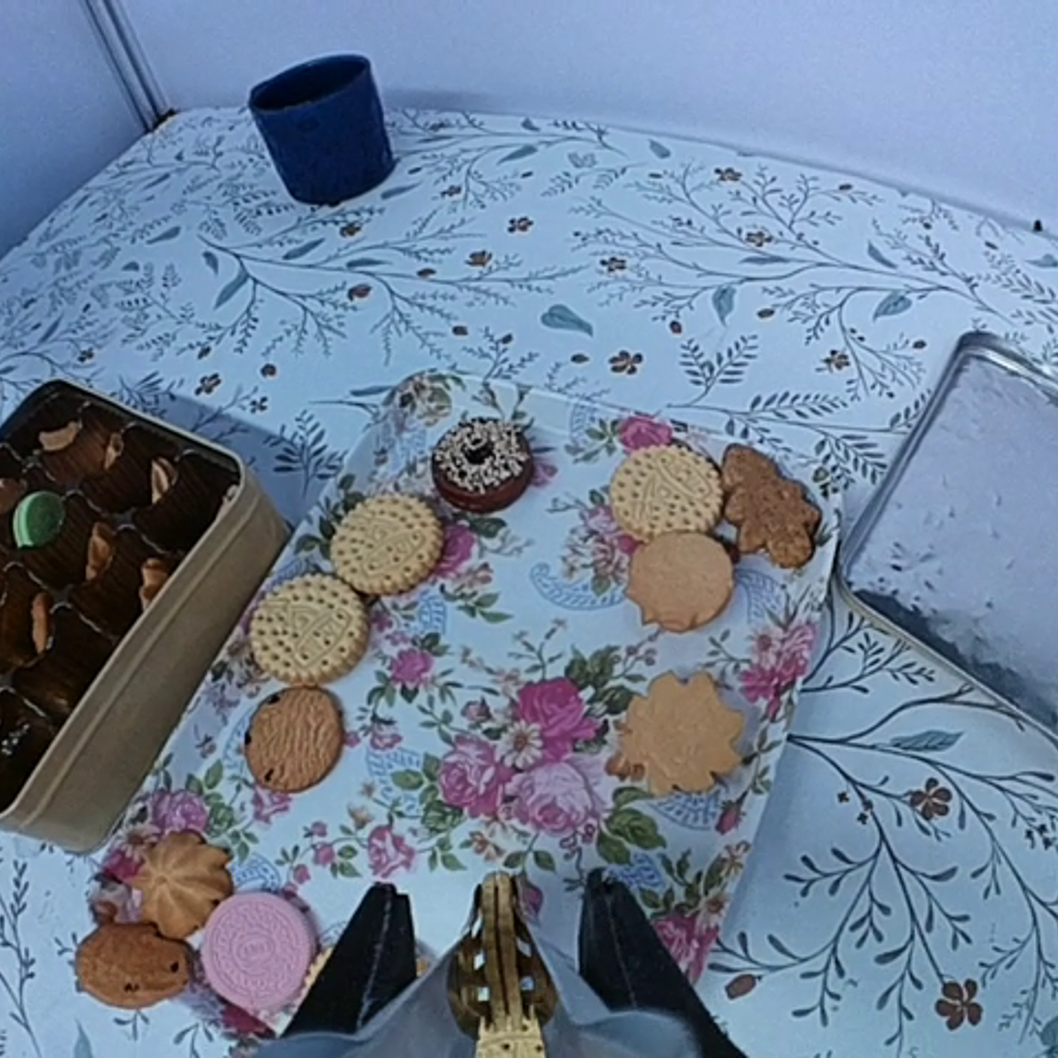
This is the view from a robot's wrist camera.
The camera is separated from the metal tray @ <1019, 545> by 11 in.
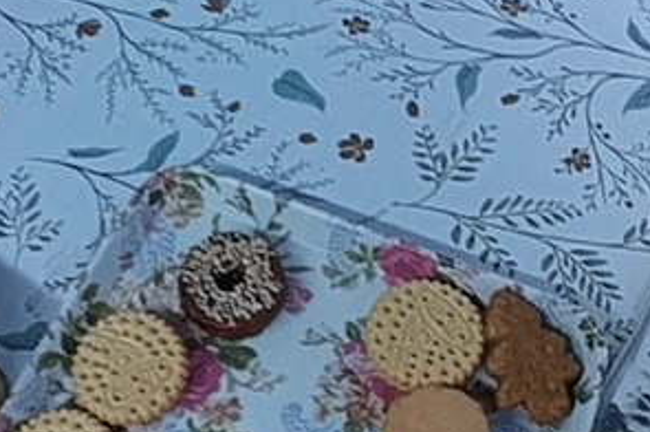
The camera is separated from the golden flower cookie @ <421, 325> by 11 in.
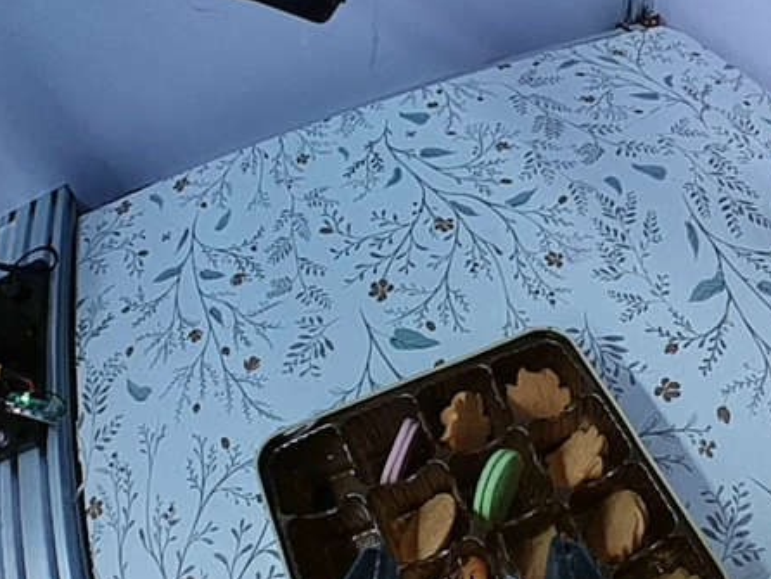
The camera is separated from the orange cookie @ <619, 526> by 10 in.
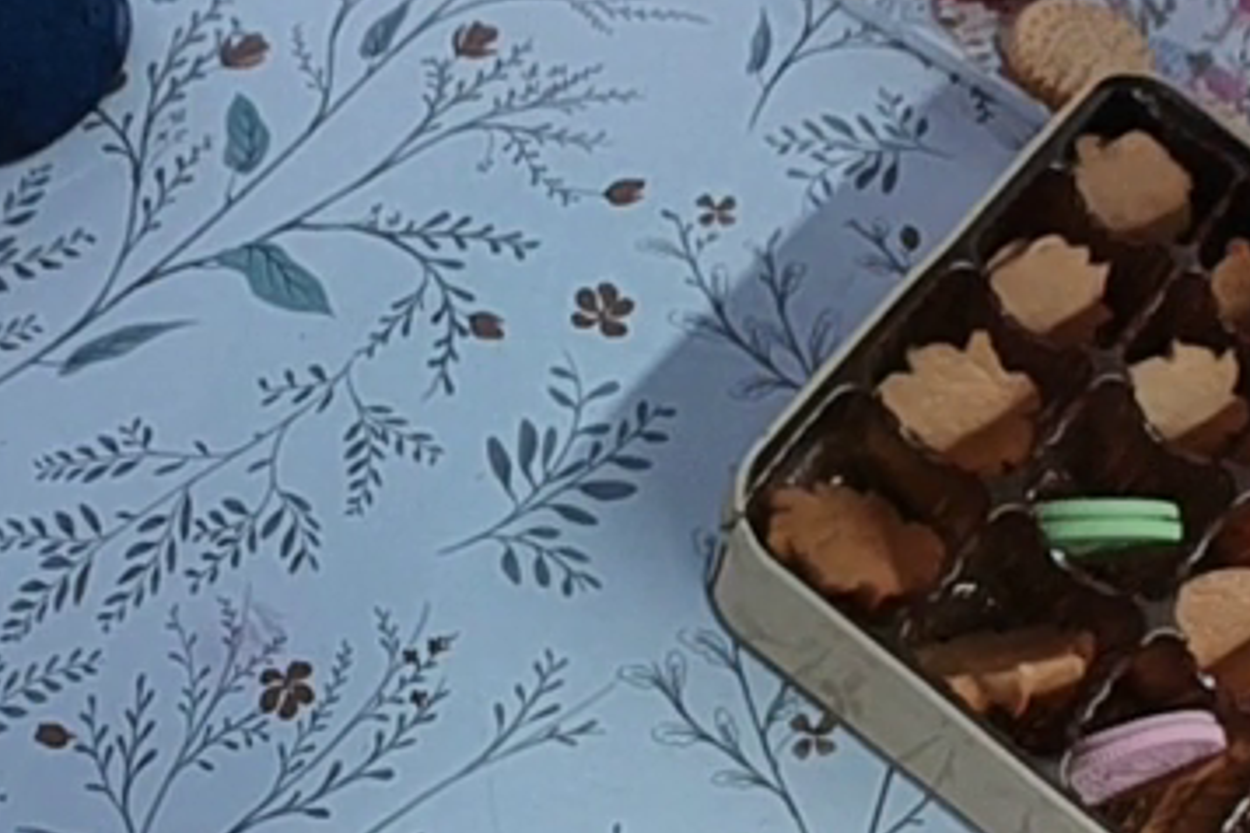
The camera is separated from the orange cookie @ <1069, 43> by 14 in.
